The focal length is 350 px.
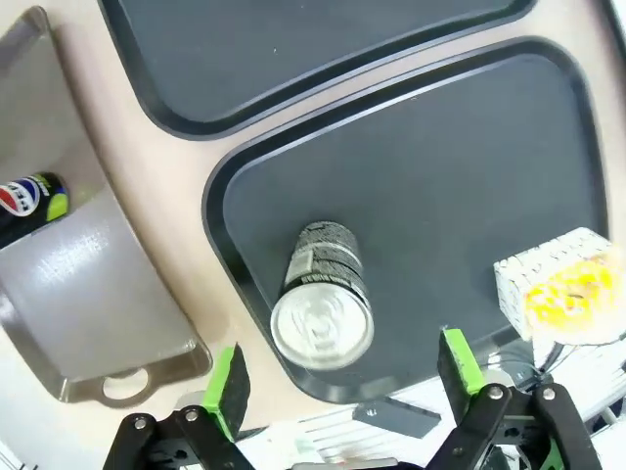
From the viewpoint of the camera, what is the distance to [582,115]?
23.2 centimetres

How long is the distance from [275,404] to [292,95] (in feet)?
0.994

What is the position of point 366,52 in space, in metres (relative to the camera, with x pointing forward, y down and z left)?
(0.230, -0.135, -0.039)

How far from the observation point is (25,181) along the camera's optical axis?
0.226 metres

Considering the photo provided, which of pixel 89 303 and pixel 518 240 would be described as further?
pixel 89 303

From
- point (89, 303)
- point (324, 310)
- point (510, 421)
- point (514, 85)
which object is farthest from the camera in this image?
point (89, 303)

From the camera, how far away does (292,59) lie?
0.768ft

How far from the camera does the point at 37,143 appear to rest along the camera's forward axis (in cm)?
25.8

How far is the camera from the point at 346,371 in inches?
13.07

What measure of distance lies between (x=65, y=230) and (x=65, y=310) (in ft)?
0.332

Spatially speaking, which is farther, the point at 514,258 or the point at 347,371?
the point at 347,371

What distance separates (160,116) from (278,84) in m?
0.095

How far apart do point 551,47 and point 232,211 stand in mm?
301

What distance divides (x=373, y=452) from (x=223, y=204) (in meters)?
0.574

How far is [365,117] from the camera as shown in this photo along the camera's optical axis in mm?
249

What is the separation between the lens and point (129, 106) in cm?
25.0

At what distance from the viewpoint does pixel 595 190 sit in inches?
10.04

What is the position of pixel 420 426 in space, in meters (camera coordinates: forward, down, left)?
(0.550, 0.330, -0.190)

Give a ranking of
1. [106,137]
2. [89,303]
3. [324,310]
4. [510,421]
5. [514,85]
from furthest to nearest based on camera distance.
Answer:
1. [89,303]
2. [106,137]
3. [514,85]
4. [324,310]
5. [510,421]

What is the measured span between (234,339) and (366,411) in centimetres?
33.1

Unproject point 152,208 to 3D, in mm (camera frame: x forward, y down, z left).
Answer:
(280, -27, 137)

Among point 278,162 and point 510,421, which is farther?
point 278,162

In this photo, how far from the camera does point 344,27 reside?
0.734 feet
